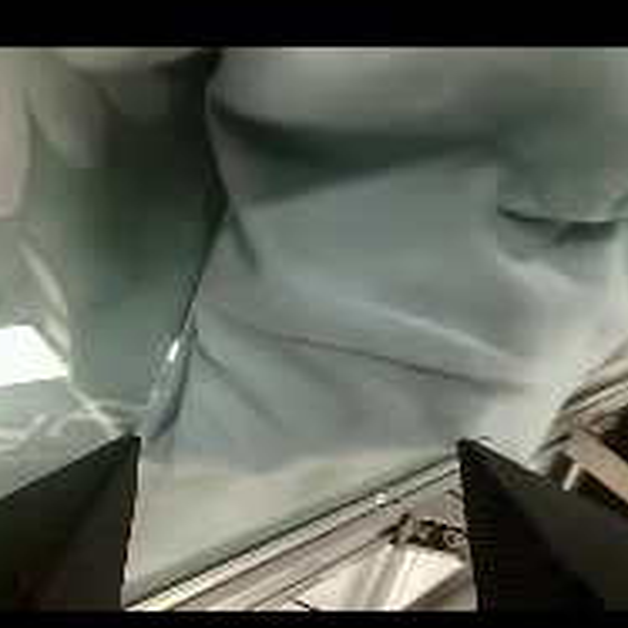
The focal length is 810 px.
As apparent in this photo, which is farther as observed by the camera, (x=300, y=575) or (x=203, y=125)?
(x=300, y=575)

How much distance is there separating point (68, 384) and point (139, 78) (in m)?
0.07

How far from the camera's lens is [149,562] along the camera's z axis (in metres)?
0.25

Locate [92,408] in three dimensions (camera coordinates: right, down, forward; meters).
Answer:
(-0.057, 0.024, 0.206)

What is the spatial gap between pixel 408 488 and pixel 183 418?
0.16m

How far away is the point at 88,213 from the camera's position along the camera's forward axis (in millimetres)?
182

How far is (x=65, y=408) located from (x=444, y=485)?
22.4cm

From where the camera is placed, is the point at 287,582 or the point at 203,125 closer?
the point at 203,125

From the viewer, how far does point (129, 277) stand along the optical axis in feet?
0.65

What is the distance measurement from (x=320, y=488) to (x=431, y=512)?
7.9 centimetres

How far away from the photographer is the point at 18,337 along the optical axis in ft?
0.59

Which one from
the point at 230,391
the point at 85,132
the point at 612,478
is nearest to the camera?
the point at 85,132

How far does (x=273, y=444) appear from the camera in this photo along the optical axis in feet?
0.85

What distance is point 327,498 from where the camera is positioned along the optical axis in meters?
0.32

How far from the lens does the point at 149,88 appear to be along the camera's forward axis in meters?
0.18

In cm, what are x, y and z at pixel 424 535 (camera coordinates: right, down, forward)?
(5.0, 10.1, 36.4)

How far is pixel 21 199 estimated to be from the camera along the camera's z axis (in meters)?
0.17

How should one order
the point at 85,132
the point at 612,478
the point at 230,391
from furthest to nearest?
1. the point at 612,478
2. the point at 230,391
3. the point at 85,132

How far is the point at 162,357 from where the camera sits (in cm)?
21.9

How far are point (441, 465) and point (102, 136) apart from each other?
25.5cm

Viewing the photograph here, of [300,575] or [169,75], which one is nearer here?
[169,75]

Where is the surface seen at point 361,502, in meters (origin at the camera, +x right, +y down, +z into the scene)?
(0.020, 0.080, 0.339)

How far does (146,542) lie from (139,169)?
11.9 centimetres
